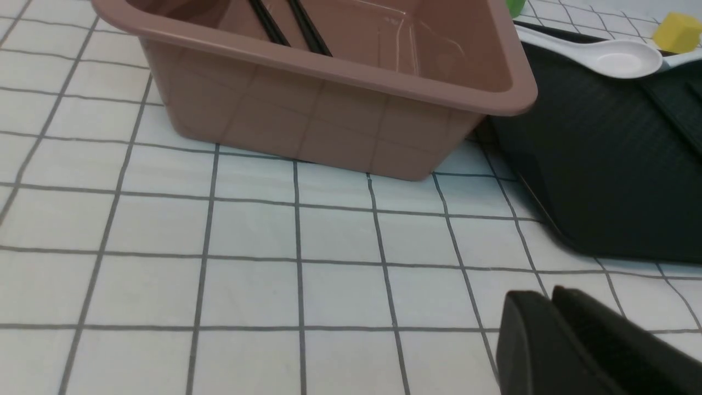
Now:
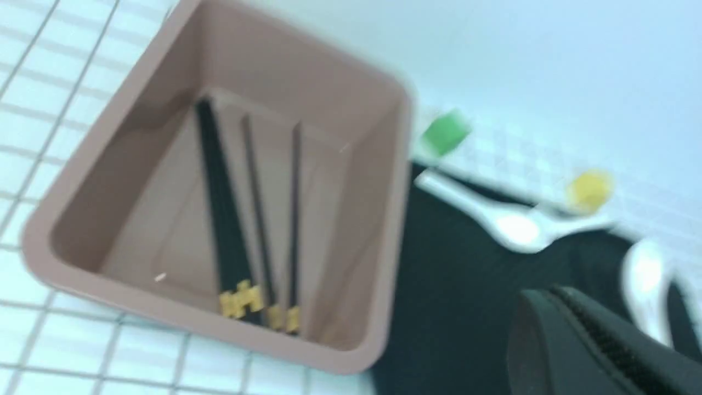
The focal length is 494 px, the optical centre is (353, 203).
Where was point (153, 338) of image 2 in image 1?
[257, 168]
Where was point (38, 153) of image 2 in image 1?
[93, 24]
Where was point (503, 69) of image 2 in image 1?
out of view
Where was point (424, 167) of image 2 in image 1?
hidden
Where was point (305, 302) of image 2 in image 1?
hidden
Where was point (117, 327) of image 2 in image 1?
[215, 160]
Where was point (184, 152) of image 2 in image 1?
[242, 20]
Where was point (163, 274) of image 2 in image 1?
hidden
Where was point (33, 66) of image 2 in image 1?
out of view
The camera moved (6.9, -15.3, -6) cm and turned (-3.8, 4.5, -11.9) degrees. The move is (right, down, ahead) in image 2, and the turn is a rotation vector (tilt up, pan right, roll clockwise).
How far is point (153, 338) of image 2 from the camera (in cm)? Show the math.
Match in image 1: (257, 168)
Lens distortion: small
Corrected for the turn = (257, 168) rotated by (3.8, -4.5, 11.9) degrees = (228, 110)
Disparity in y = 110 - 338 = -228 px
Pixels from centre = 110 - 203 = -93 px
Depth = (focal length · move down - pixels from centre · move ahead) / disparity = (494 · (-15.3) - (-93) · (-6)) / (-228) = (-7558.2 - 558) / (-228) = -8116.2 / (-228) = 35.6 cm
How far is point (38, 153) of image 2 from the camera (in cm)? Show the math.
Match in image 1: (93, 24)
Lens distortion: small
Corrected for the turn = (93, 24) rotated by (3.8, -4.5, 11.9) degrees = (82, -81)
Disparity in y = -81 - 153 = -234 px
Pixels from centre = -81 - 203 = -284 px
Depth = (focal length · move down - pixels from centre · move ahead) / disparity = (494 · (-15.3) - (-284) · (-6)) / (-234) = (-7558.2 - 1704) / (-234) = -9262.2 / (-234) = 39.6 cm
